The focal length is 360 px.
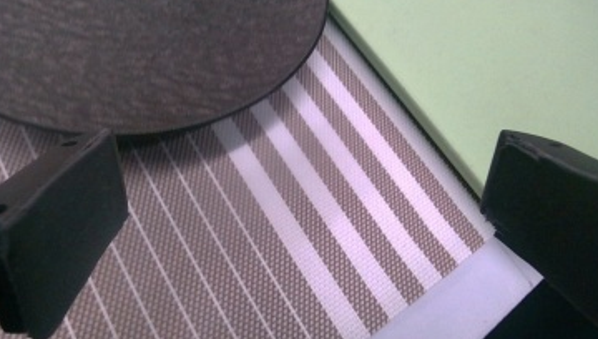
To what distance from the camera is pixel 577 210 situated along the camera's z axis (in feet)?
0.23

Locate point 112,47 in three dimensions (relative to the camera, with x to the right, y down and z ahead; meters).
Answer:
(-0.091, -0.060, 0.170)

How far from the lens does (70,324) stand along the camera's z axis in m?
0.13

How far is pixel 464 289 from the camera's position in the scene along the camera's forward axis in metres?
0.17

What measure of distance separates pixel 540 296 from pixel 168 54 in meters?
0.22

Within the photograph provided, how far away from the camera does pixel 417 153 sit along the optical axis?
0.20 m

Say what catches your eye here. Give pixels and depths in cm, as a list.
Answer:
- grey striped placemat [278, 251]: 15.7 cm

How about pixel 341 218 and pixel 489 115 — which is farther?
pixel 489 115

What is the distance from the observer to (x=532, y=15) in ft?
0.90

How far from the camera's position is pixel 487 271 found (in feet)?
0.59

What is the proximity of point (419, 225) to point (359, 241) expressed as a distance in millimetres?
34

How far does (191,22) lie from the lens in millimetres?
186

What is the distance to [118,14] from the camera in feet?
0.59

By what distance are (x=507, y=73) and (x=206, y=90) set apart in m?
0.20

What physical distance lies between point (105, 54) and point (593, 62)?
1.047 feet

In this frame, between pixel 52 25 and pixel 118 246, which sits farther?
pixel 52 25

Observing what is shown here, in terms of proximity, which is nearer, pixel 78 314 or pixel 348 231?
pixel 78 314

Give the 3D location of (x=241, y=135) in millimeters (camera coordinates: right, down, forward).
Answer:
(-28, -17, 176)
